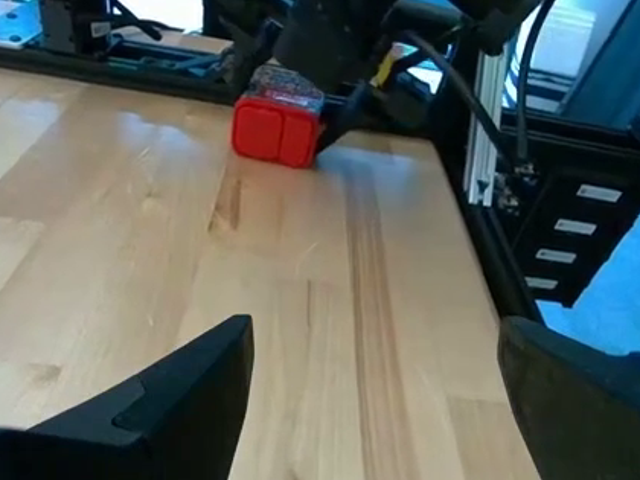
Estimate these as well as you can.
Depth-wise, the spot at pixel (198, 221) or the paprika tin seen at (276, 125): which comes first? The spot at pixel (198, 221).
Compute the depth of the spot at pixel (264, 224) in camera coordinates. 338mm.
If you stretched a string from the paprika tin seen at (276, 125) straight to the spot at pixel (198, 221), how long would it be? 104mm.
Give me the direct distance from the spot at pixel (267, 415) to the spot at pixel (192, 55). 393mm.
